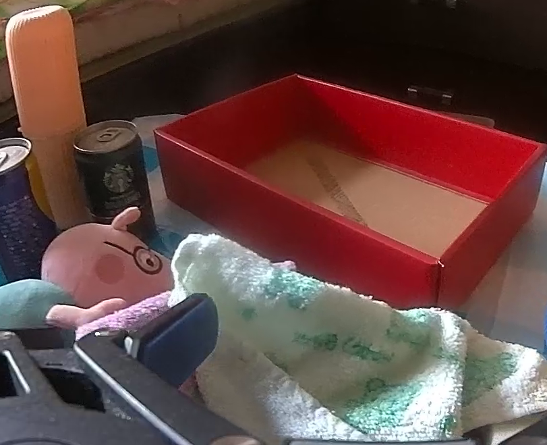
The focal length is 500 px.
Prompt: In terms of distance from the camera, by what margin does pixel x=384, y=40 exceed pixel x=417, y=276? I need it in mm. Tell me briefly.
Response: About 632 mm.

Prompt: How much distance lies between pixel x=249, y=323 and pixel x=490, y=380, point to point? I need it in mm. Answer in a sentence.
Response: They're about 102 mm apart.

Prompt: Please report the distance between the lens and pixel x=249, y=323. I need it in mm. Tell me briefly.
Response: Roughly 204 mm from the viewpoint.

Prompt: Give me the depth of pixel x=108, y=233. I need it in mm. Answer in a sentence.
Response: I'd estimate 302 mm.

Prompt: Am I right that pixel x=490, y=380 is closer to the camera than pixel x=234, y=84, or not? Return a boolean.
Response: True

